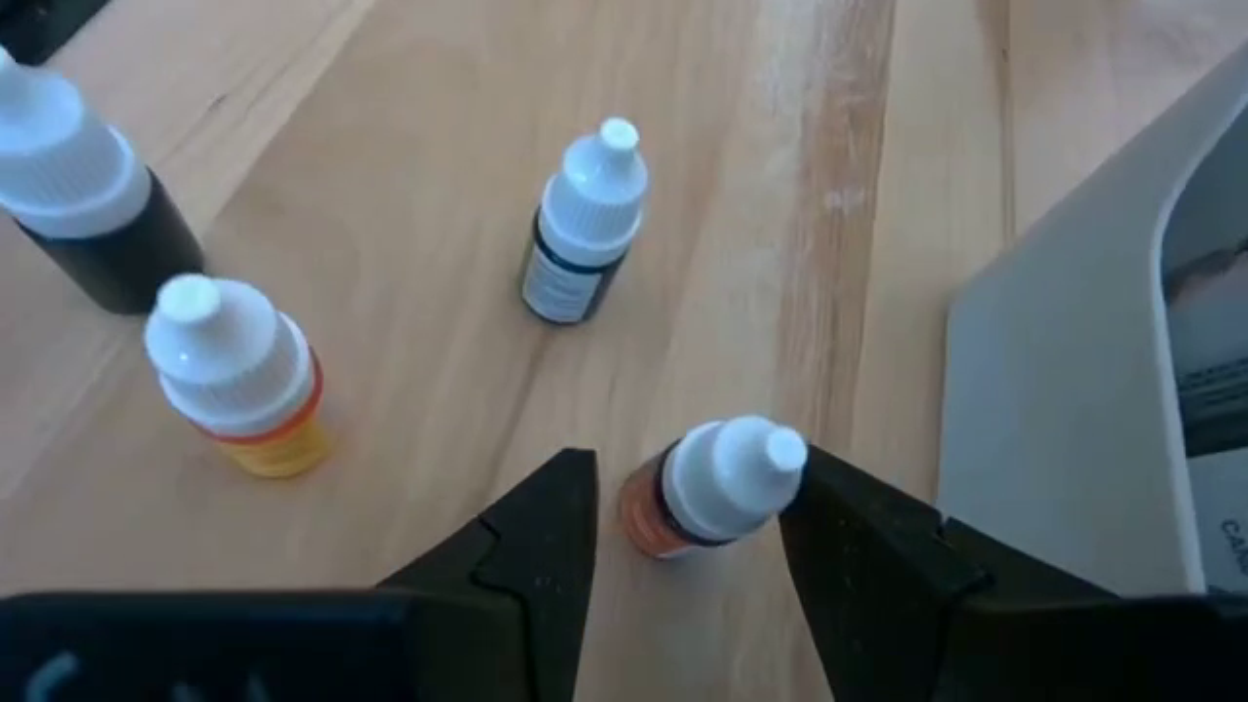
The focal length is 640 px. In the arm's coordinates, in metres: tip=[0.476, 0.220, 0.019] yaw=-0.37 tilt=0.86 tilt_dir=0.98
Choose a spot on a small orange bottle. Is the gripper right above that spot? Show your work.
Small orange bottle: at (706, 490)
Going straight down, the gripper lands at: (687, 461)
Offset right in the image ≈ -0.004 m
Offset up in the image ≈ -0.009 m
Image right, in the arm's axes = (cos(yaw), sin(yaw)) = (cos(-0.37), sin(-0.37)) = (0.932, -0.362)
Image up, in the arm's axes = (-sin(yaw), cos(yaw)) = (0.362, 0.932)
Move = offset right × image right + offset up × image up = -0.004 × (0.932, -0.362) + (-0.009) × (0.362, 0.932) = (-0.007, -0.007) m
New position = tip + move = (0.476, 0.220) + (-0.007, -0.007) = (0.469, 0.213) m
Length of the move = √((-0.007)² + (-0.007)²) = 0.010 m
Lined up (within 0.02 m)? 0.010 < 0.02, so yes
